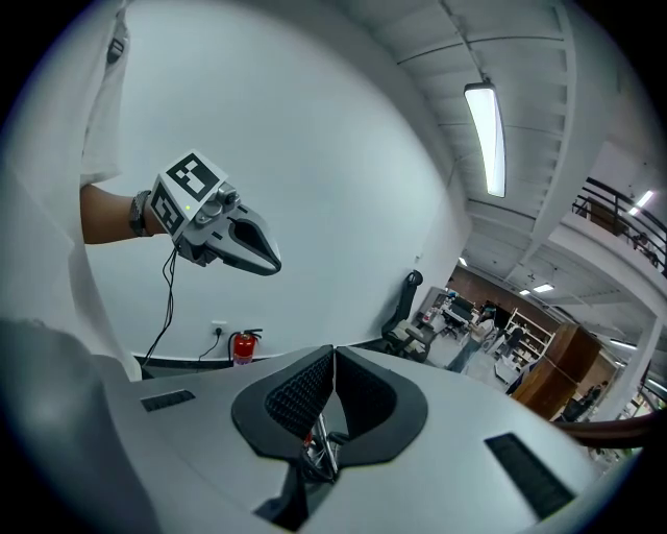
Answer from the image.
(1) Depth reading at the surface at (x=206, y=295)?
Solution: 69 cm
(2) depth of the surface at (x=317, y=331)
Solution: 127 cm
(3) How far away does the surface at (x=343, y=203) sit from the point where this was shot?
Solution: 91 cm
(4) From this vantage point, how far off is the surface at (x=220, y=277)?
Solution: 70 cm
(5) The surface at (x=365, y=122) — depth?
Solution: 74 cm
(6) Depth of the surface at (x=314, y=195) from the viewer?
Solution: 80 cm
